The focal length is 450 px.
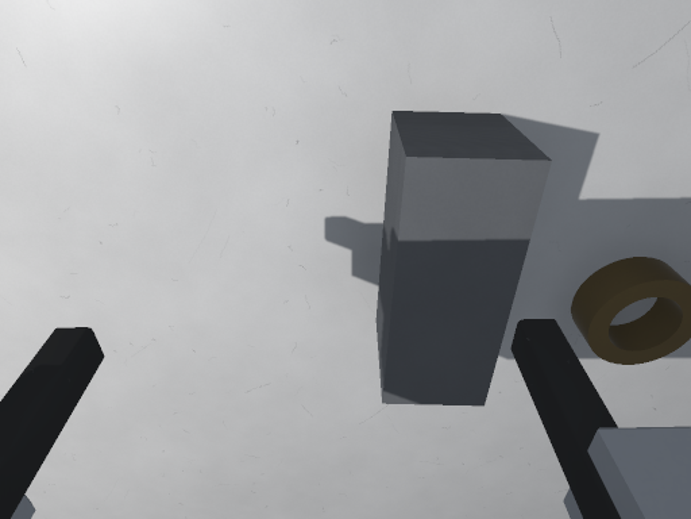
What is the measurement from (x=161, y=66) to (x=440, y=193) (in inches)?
4.52

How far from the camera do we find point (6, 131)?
0.18 meters

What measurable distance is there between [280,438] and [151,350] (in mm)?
97

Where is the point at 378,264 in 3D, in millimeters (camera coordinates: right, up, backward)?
(16, -2, -213)

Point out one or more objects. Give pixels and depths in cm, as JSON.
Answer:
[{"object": "block", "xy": [452, 252], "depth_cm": 14.7}]

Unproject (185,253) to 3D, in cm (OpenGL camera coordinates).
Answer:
(-7.5, 0.3, -21.1)

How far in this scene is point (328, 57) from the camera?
0.17 m

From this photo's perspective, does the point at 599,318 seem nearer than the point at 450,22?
No

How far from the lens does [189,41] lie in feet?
0.54

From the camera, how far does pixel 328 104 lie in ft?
0.57

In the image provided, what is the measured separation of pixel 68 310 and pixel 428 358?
183 millimetres

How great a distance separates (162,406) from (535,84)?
0.837 ft

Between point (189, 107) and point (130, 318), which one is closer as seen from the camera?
point (189, 107)

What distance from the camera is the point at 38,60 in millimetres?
167

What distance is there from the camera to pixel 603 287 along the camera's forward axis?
0.20 metres

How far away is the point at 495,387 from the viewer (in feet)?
0.84

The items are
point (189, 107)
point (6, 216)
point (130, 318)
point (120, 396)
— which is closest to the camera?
point (189, 107)

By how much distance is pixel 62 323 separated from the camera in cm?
23.5
